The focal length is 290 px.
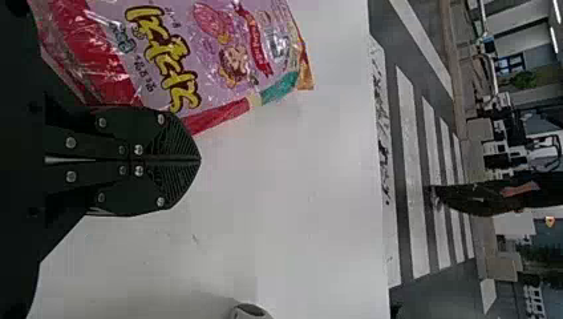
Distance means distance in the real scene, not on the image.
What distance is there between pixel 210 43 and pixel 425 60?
4942 millimetres

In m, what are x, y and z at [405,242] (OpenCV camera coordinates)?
(1.114, 0.786, 2.676)

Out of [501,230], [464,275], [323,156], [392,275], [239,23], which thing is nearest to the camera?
[239,23]

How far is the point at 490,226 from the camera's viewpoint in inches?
245.91

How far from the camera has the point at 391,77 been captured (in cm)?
302.1

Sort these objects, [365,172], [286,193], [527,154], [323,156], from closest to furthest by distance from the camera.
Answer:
[286,193] → [323,156] → [365,172] → [527,154]

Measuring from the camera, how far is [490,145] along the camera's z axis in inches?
300.27

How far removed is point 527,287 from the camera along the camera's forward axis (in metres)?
11.117

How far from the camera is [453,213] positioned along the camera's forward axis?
4.359 m

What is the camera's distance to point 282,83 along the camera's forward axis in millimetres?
280

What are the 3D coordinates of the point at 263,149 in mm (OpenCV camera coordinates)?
(-24, -9, 308)

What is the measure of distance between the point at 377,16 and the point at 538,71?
13155 mm

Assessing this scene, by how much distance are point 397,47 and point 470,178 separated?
3910mm

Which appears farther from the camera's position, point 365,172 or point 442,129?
point 442,129

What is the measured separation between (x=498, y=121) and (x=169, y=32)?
30.290ft

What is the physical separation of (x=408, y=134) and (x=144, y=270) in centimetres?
334.3

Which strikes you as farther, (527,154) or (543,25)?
(543,25)

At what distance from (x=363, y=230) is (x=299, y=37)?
301 millimetres

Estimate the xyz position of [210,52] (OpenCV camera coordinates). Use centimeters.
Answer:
(-5.6, -7.9, 21.5)

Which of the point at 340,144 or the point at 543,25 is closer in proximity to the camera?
the point at 340,144

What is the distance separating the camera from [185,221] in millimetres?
227

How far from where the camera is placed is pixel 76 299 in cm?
16.7

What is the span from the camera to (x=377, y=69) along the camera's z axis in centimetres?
275.0
